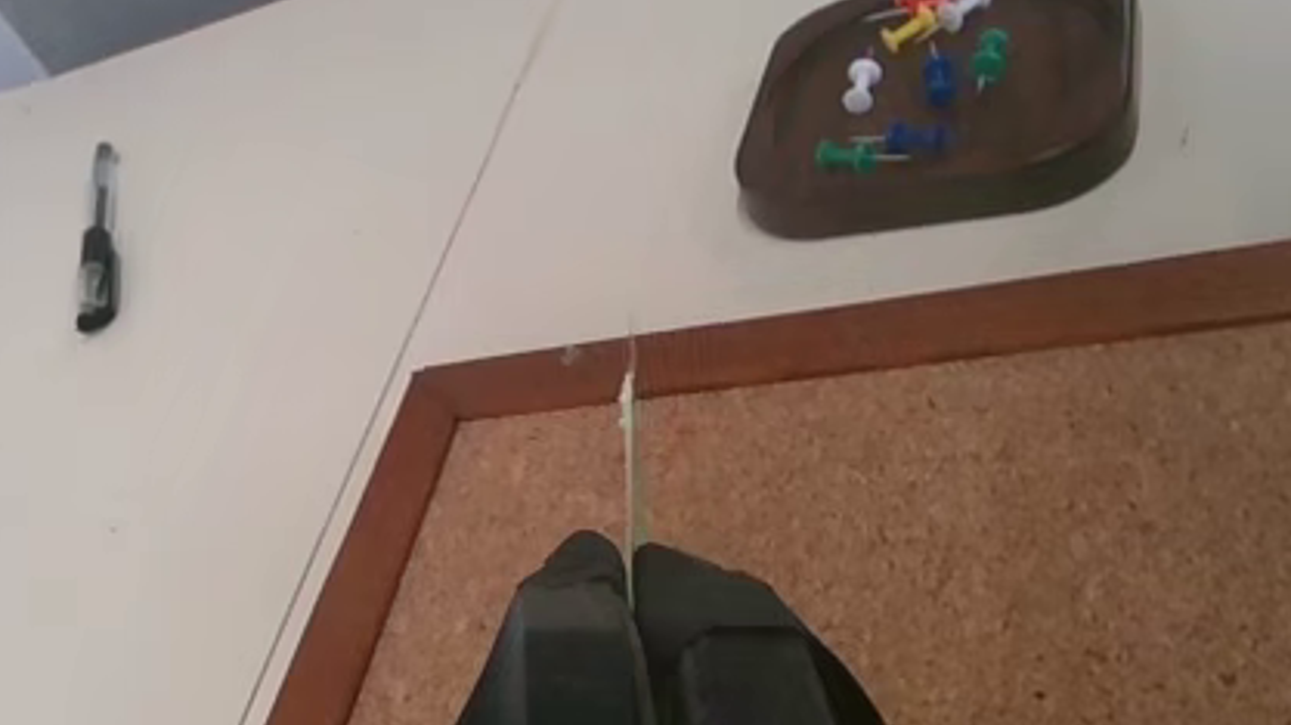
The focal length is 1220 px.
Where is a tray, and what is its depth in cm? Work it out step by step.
Position in the image: (1082, 134)
Edges: (743, 133), (1133, 64)
Size in the image = sqrt((1133 - 743)^2 + (133 - 64)^2) = 396 px
Real size ≈ 9.1 cm
Depth = focal length * real size / size in the image = 1220 * 9.1 / 396 = 28.0 cm
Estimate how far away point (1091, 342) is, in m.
0.22
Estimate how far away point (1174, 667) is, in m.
0.17
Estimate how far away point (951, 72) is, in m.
0.29
